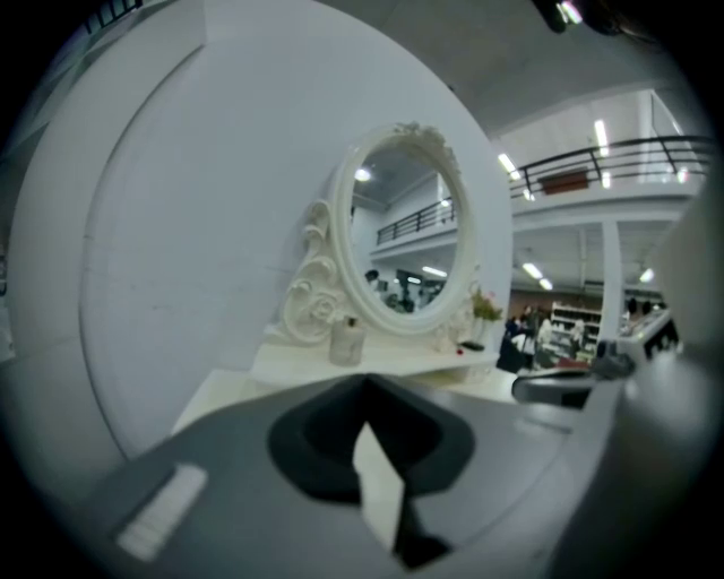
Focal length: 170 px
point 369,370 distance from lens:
308 mm
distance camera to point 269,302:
363 mm
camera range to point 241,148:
292 mm
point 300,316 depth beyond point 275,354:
49 mm
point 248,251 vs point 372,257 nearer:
Point 248,251
